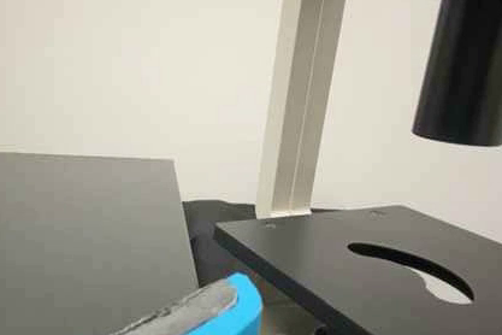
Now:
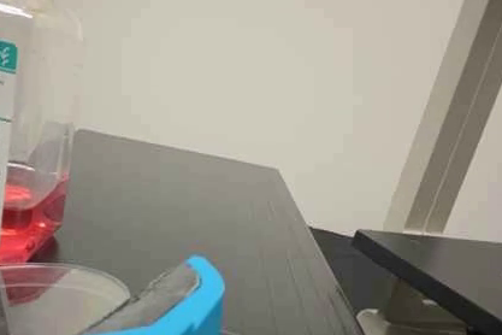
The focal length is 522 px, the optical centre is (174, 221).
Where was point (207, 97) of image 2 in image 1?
[108, 91]
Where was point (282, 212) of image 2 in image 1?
[162, 210]
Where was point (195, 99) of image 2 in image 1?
[97, 95]
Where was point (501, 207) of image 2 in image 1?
[402, 157]
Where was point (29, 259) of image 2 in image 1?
out of view
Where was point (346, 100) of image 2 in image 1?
[243, 76]
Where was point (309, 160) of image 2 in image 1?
[219, 139]
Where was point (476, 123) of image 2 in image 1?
[318, 102]
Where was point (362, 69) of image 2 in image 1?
[253, 43]
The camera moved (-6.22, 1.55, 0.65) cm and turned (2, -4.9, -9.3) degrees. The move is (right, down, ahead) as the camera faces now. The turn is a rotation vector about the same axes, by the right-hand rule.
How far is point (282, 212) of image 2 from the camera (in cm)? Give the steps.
Match in image 1: (162, 210)
Lens distortion: small
With the camera's turn undone = (162, 210) rotated by (-2, 4.9, 9.3) degrees = (207, 230)
Shift in x = 207 − 282 = -75 px
Pixels from centre = 207 − 174 = 33 px
Depth = (focal length × move right − pixels from centre × move ahead) / shift = (522 × (-6.22) − 33 × 0.65) / (-75) = (-3246.84 − 21.45) / (-75) = -3268.29 / (-75) = 43.6 cm
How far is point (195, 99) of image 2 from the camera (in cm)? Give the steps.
Match in image 1: (97, 95)
Lens distortion: small
With the camera's turn undone = (97, 95) rotated by (-2, 4.9, 9.3) degrees = (162, 108)
Shift in x = 162 − 195 = -33 px
Pixels from centre = 162 − 174 = -12 px
Depth = (focal length × move right − pixels from centre × move ahead) / shift = (522 × (-6.22) − (-12) × 0.65) / (-33) = (-3246.84 − (-7.8)) / (-33) = -3239.04 / (-33) = 98.2 cm
